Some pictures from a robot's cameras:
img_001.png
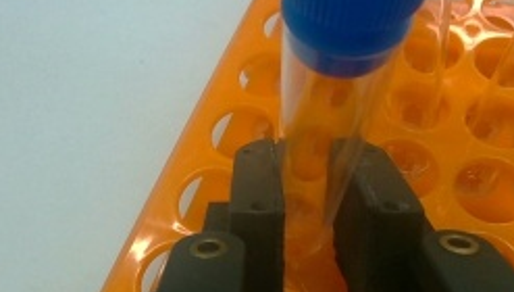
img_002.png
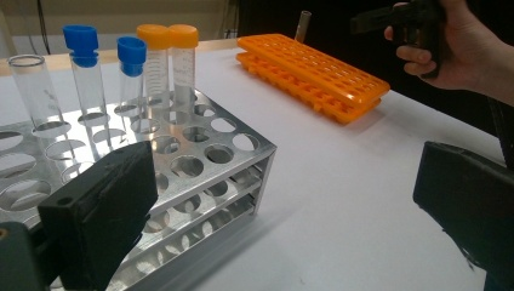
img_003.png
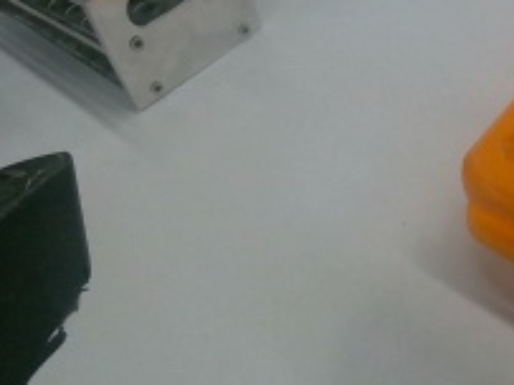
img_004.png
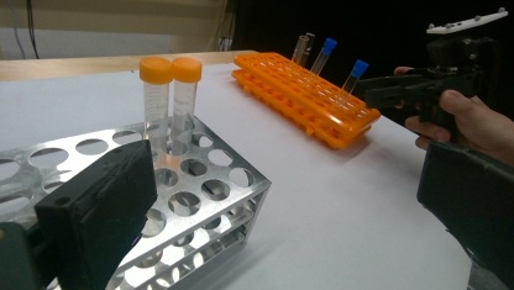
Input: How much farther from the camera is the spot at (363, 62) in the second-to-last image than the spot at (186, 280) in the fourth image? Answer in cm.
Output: 11.5
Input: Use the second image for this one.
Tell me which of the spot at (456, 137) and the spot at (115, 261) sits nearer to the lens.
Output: spot at (115, 261)
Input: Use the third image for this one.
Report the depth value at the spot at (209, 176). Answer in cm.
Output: 27.9
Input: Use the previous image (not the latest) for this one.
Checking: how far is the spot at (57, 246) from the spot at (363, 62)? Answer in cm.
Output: 25.9
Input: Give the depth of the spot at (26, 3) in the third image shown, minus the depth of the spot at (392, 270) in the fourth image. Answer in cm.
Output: 11.9
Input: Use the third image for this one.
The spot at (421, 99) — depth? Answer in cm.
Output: 27.5
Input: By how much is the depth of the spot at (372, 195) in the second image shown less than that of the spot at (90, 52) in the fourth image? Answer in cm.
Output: 115.7
